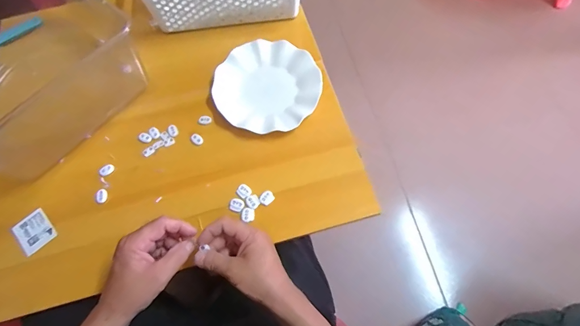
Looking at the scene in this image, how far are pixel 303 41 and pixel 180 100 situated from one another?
9.99 inches

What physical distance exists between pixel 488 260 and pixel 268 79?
1.198 m

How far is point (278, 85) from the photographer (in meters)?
0.608

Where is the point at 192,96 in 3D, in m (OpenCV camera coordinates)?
(-0.173, -0.119, 0.607)

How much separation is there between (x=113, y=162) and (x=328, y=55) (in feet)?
3.349

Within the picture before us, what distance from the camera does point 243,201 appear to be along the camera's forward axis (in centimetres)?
52.5

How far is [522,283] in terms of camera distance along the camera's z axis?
1241 mm

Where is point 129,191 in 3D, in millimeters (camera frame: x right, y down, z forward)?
(-253, 45, 539)

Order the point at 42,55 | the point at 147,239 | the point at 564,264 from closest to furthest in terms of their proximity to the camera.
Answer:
the point at 147,239 → the point at 42,55 → the point at 564,264

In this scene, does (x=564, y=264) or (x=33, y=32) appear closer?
(x=33, y=32)

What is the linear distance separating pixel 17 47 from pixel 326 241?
1.130 metres

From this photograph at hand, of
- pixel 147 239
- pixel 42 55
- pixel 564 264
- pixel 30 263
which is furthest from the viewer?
pixel 564 264

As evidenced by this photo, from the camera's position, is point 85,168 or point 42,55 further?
point 42,55

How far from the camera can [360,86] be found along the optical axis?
138.1 centimetres

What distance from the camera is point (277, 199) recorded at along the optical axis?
533mm

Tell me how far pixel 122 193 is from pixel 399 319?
1108mm

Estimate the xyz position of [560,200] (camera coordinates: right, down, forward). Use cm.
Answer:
(102.0, 14.0, 128.4)

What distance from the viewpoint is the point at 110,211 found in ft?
1.745

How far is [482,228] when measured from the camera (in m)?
1.350

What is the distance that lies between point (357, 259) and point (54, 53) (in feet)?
3.859

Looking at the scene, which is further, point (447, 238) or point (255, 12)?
point (447, 238)

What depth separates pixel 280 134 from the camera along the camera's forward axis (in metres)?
0.560

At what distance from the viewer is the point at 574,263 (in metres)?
1.173
